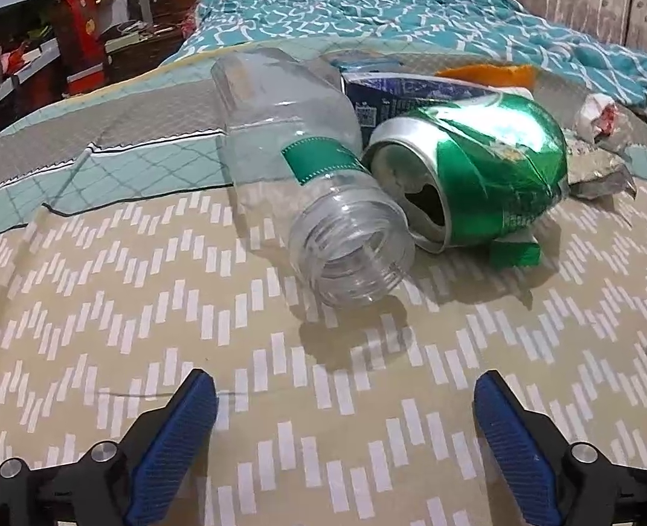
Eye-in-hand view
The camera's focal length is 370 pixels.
Where in the image do you see a teal quilt, and how far from the camera (in centimeters)?
=> (387, 16), 98.6cm
Tell me how far into the scene the crushed green can sits, measured from the camera. In centimeters, please.
=> roughly 12.8cm
Depth of pixel (131, 344) from the viewer in centimeters?
=> roughly 13.5cm
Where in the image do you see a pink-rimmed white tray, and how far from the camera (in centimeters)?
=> no pink-rimmed white tray in this image
